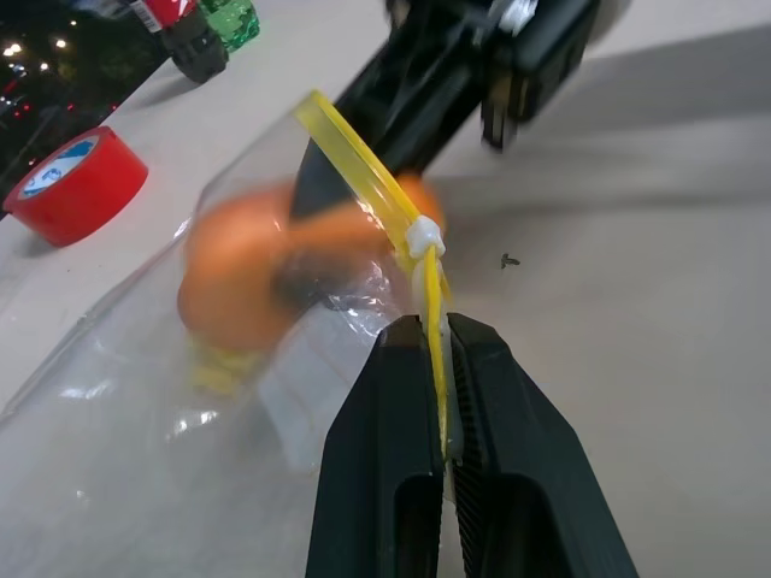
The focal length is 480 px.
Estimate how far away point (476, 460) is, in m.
0.064
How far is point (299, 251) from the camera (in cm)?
12.9
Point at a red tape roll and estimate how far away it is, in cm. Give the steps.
Location: (89, 180)
Edges: (34, 229), (124, 145)
Size in pixels = √((124 − 34)² + (229 − 145)²) = 123 px
Actual size ≈ 9.7 cm
Distance = focal length × actual size / size in pixels = 480 × 9.7 / 123 = 37.9 cm
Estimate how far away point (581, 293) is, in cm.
15.1
